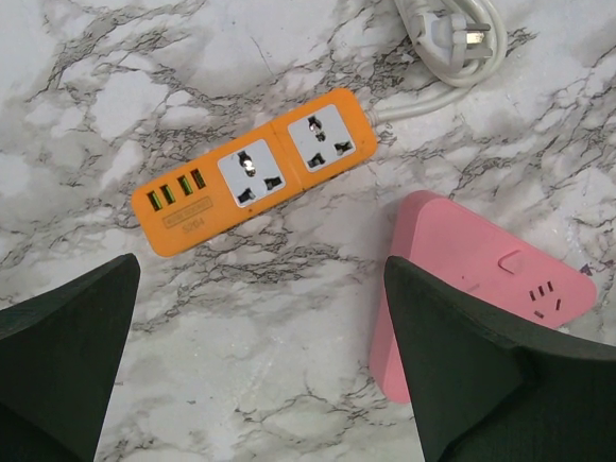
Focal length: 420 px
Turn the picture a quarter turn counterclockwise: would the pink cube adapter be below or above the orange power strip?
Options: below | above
above
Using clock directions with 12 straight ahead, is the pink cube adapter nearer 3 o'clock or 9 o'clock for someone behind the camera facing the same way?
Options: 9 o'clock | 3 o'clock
3 o'clock
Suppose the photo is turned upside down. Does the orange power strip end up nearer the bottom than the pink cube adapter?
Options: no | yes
yes
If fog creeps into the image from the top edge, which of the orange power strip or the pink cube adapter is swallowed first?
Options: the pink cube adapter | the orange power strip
the orange power strip
